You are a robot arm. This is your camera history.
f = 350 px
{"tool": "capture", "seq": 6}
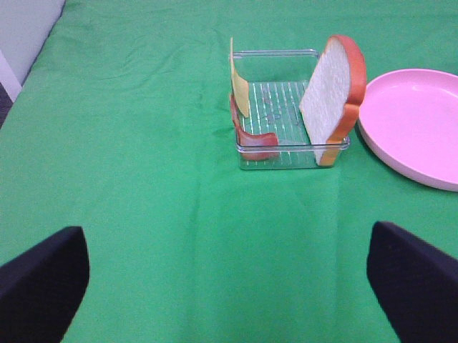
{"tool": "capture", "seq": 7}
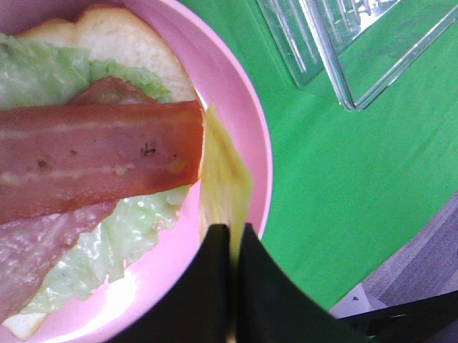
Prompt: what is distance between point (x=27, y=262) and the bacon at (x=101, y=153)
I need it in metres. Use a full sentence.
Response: The Euclidean distance from point (x=27, y=262) to the bacon at (x=101, y=153) measures 0.054 m.

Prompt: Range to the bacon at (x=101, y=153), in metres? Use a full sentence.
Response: Measured from the camera, the bacon at (x=101, y=153) is 0.145 m away.

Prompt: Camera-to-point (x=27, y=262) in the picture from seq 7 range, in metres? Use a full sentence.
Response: From where the picture was taken, point (x=27, y=262) in the picture from seq 7 is about 0.145 m away.

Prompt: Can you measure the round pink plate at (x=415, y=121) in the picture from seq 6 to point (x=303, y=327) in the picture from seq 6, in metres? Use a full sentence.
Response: The 3D distance between the round pink plate at (x=415, y=121) in the picture from seq 6 and point (x=303, y=327) in the picture from seq 6 comes to 0.326 m.

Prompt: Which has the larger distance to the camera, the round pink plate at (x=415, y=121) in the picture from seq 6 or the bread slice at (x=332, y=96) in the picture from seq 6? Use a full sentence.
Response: Measured from the camera, the farther of the round pink plate at (x=415, y=121) in the picture from seq 6 and the bread slice at (x=332, y=96) in the picture from seq 6 is the round pink plate.

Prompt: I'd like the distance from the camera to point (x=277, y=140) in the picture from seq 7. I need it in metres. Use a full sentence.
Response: The distance from the camera to point (x=277, y=140) in the picture from seq 7 is 0.236 m.

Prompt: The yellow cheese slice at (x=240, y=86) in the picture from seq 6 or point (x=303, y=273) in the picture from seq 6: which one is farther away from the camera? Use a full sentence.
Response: Between the yellow cheese slice at (x=240, y=86) in the picture from seq 6 and point (x=303, y=273) in the picture from seq 6, the greater distance from the camera belongs to the yellow cheese slice at (x=240, y=86) in the picture from seq 6.

